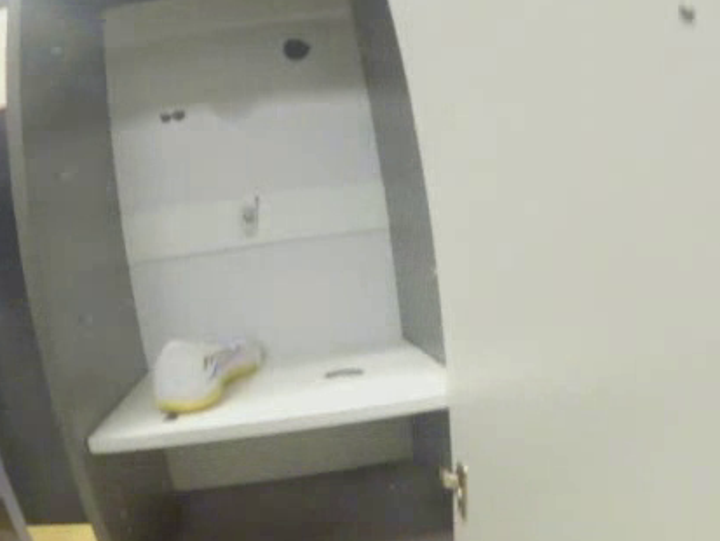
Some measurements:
**Please report the distance between the lens and the surface at (x=44, y=257). A rough figure will do.**
17 inches

**What's the distance from my viewpoint to the surface at (x=712, y=487)? A rough figure will do.**
7 inches

**Based on this photo, what's the distance between the surface at (x=44, y=257) and the surface at (x=628, y=320)? A rough figure will do.**
17 inches

**What's the camera's distance to the surface at (x=454, y=123)? A rough figure will do.**
16 inches

**For this image, determine the depth of the surface at (x=703, y=363). A rough figure will do.**
8 inches

**How much distance lies between the surface at (x=712, y=487) and the surface at (x=351, y=246), point to point? A rough figure will do.**
24 inches

**Which is nearer in depth, the surface at (x=415, y=505) or the surface at (x=351, y=246)?**
the surface at (x=415, y=505)

**The surface at (x=628, y=320) — depth? A rough figure will do.**
10 inches

